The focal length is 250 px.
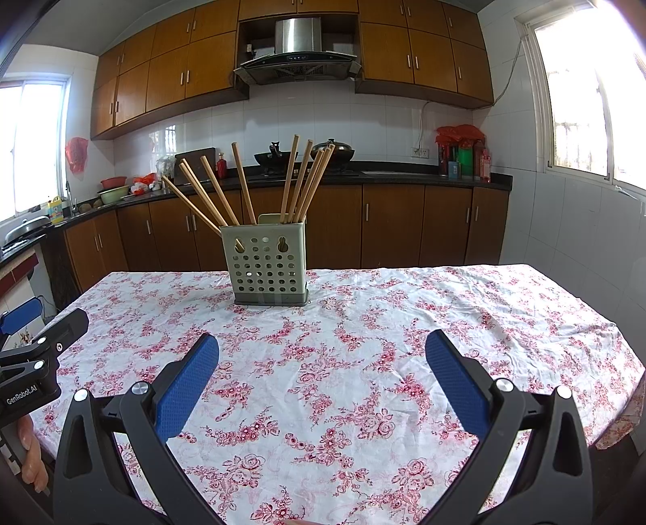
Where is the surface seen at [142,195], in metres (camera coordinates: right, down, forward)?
(-1.540, -0.573, 1.672)

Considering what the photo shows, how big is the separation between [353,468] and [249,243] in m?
0.325

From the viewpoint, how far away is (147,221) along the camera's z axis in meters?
1.507

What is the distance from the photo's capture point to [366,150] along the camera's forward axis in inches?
74.34

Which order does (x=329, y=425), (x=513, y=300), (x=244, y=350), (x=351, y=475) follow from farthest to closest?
(x=513, y=300) → (x=244, y=350) → (x=329, y=425) → (x=351, y=475)

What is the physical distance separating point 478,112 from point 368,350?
2371 millimetres

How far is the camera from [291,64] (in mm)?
1272

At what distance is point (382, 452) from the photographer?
0.563ft

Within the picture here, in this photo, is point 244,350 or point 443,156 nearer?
point 244,350

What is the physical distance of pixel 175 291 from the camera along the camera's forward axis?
45.0cm

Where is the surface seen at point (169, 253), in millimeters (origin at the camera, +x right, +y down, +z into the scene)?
(-1132, -65, 1600)

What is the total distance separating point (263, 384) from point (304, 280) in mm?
191

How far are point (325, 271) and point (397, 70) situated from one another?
65.62 inches

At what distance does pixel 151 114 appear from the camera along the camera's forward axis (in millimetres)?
1444

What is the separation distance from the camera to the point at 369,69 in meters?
1.326

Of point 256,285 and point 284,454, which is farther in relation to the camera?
point 256,285

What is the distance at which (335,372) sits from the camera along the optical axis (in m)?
0.272

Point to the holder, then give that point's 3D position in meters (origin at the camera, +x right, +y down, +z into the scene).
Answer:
(266,264), at (-0.088, 0.004, 0.386)

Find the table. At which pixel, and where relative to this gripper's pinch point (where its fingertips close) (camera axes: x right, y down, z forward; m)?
[525,324], offset (0.345, 0.069, 0.180)
